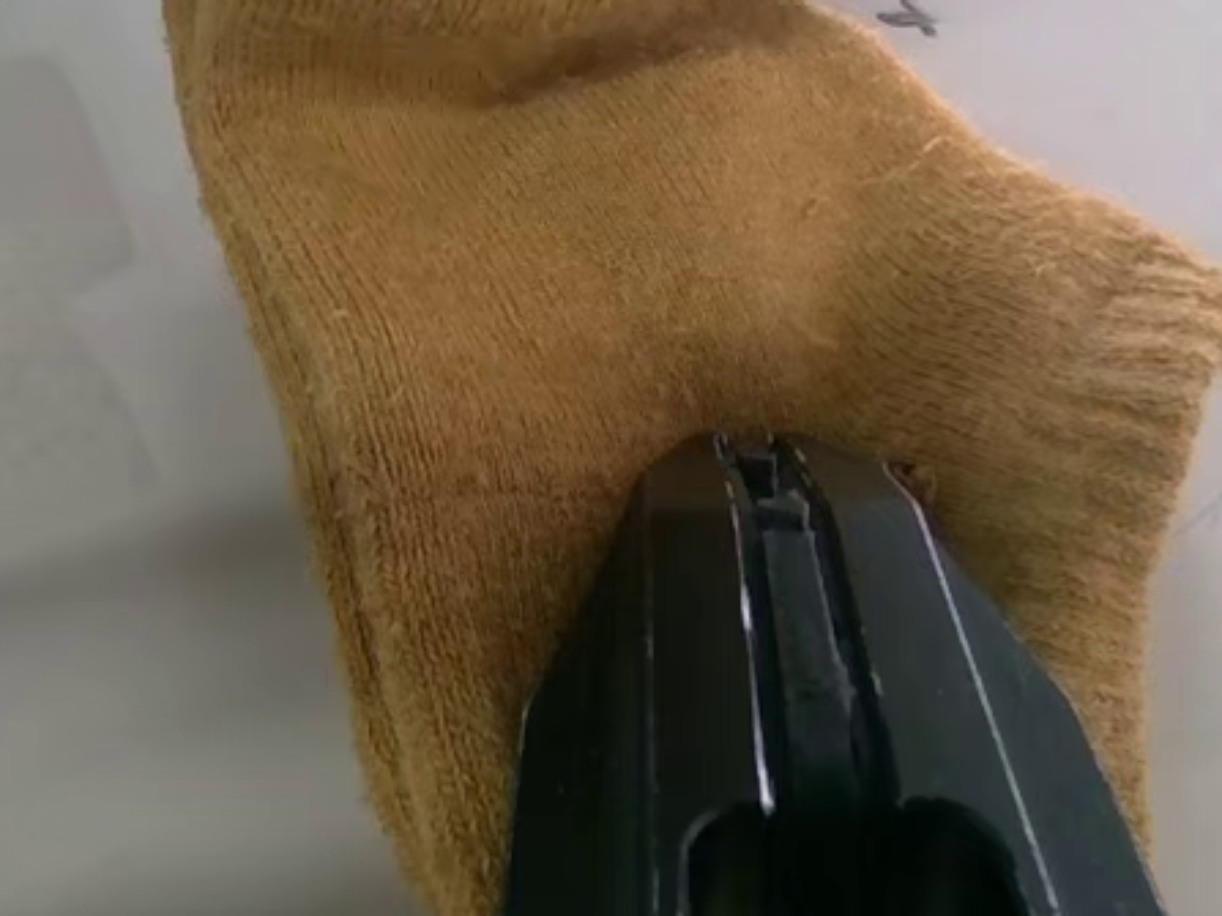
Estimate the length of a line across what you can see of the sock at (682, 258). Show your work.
Real size ≈ 7.4 cm
Opposite edges: (258, 346), (1053, 182)
Apparent size = √((1053 − 258)² + (346 − 182)²) = 812 px
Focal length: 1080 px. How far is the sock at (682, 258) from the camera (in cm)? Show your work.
Distance = focal length × real size ÷ apparent size = 1080 × 7.4 ÷ 812 = 9.8 cm
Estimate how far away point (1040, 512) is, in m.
0.091
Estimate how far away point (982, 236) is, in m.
0.100
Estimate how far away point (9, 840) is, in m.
0.084
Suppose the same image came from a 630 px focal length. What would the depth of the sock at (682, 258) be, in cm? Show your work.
Distance = focal length × real size ÷ apparent size = 630 × 7.4 ÷ 812 = 5.7 cm
